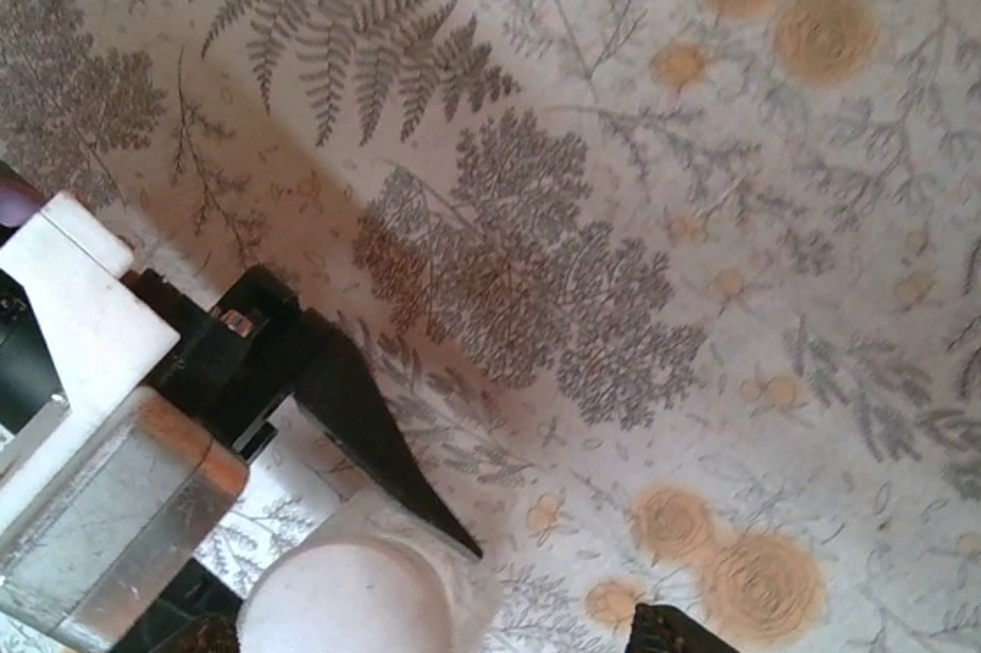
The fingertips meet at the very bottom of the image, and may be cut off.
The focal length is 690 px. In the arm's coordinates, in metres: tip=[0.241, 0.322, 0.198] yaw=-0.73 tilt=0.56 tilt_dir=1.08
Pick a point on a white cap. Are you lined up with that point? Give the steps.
White cap: at (346, 638)
Where the gripper would land: (455, 608)
Error right in the picture ≈ -0.019 m
Error up in the picture ≈ -0.005 m
Picture right, in the arm's axes = (cos(yaw), sin(yaw)) = (cos(-0.73), sin(-0.73)) = (0.745, -0.667)
Picture up, in the arm's axes = (-sin(yaw), cos(yaw)) = (0.667, 0.745)
Move = error right × picture right + error up × picture up = -0.019 × (0.745, -0.667) + (-0.005) × (0.667, 0.745) = (-0.017, 0.009) m
Goal = tip + move = (0.241, 0.322) + (-0.017, 0.009) = (0.224, 0.331) m
Distance to move = √((-0.017)² + 0.009²) = 0.019 m
Lined up (within 0.02 m)? 0.019 < 0.02, so yes
